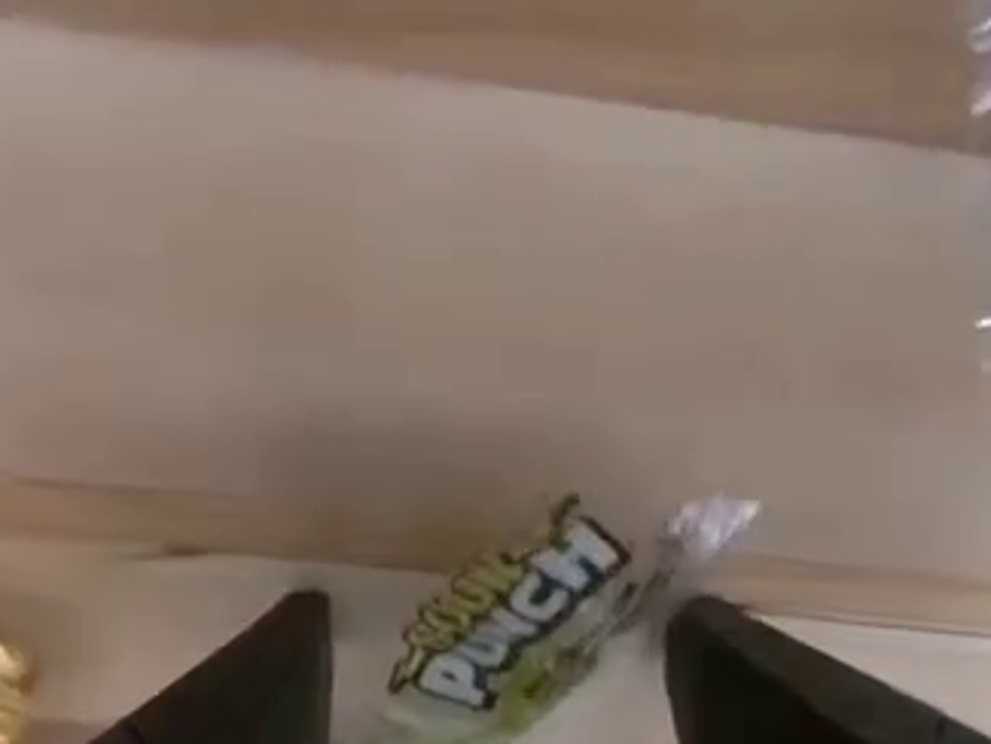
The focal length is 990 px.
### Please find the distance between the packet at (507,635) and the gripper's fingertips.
Approximately 6 millimetres.

